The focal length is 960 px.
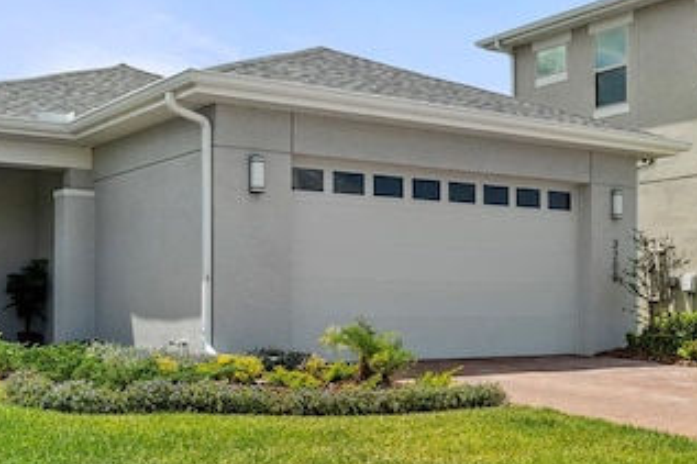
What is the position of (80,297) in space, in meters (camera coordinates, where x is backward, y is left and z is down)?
(-14.94, 4.08, 1.02)

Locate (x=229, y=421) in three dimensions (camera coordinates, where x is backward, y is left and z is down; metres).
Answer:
(-8.41, 1.04, 1.66)

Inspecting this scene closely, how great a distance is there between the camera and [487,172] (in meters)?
14.0

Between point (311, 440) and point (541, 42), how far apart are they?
1474cm

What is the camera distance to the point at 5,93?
611 inches

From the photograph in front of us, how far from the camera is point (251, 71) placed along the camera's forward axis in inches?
479

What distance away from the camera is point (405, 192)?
1349cm

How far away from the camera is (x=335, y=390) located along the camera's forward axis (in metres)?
9.67

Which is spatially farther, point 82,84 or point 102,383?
point 82,84

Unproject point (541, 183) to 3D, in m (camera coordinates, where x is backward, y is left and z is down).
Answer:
(-14.74, -2.99, -0.74)

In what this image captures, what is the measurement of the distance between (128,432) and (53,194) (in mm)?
8627

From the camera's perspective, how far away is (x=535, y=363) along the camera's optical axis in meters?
13.6

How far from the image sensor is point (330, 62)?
14.3m

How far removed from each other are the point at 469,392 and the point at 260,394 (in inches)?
82.8

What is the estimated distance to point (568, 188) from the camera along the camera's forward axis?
49.6 ft

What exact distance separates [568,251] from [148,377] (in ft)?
25.4

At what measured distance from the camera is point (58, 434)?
25.0 feet

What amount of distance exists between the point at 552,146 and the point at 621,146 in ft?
3.89

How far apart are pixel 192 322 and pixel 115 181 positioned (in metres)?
3.35
